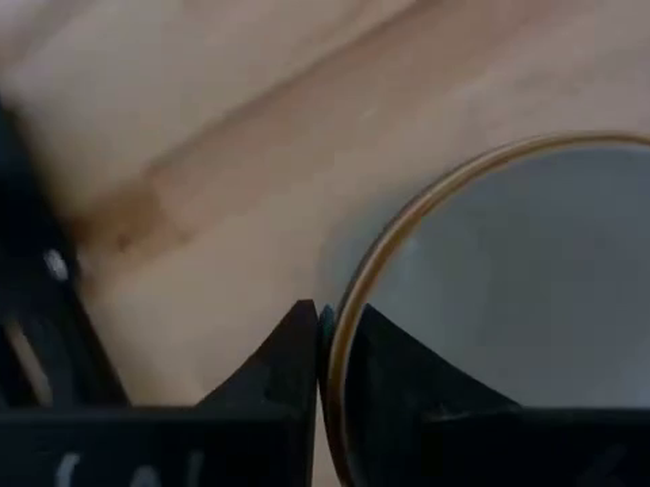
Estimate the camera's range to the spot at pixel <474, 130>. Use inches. Depth: 8.3 inches.
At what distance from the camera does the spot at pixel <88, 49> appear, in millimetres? Roughly 228 millimetres from the viewpoint.
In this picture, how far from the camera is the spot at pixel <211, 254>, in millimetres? About 229 millimetres from the camera.
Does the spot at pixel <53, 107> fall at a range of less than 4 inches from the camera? nope
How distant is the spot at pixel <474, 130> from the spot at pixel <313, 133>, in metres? About 0.077 metres apart.
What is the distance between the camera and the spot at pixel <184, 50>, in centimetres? Roughly 22.3 centimetres from the viewpoint.
